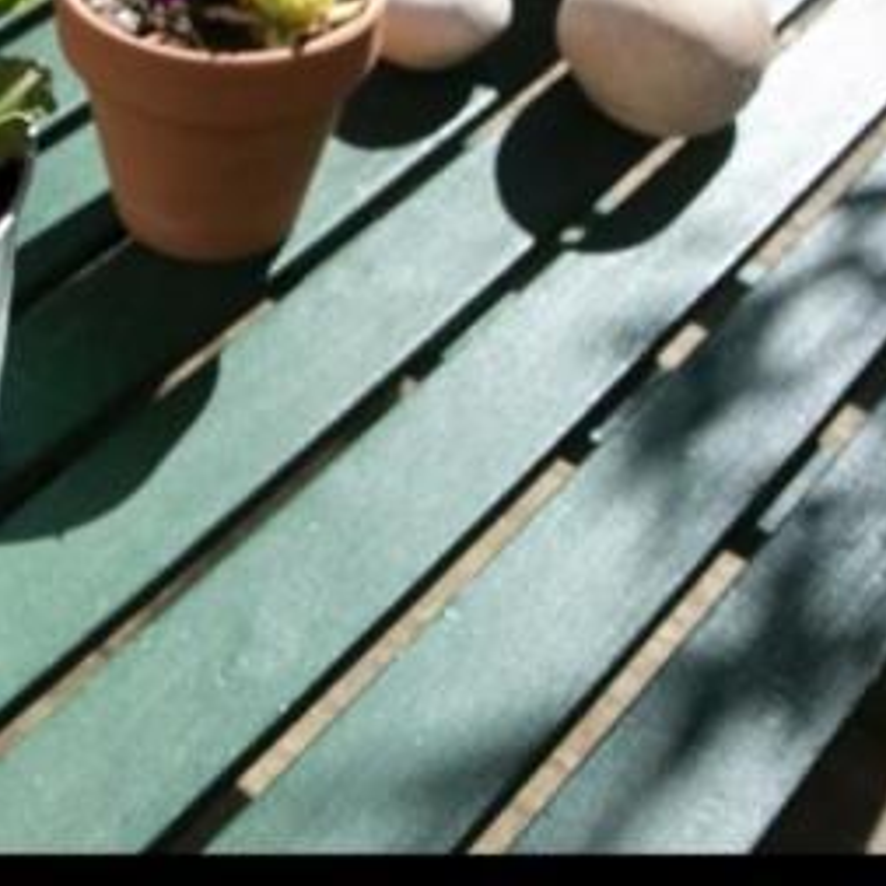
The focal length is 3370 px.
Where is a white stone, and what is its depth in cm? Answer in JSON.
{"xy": [667, 33], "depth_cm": 137.8}
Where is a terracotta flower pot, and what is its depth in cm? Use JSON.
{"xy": [218, 113], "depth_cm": 127.5}
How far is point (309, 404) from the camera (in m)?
1.281
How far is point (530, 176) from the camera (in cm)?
138.4
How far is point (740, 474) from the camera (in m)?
1.256
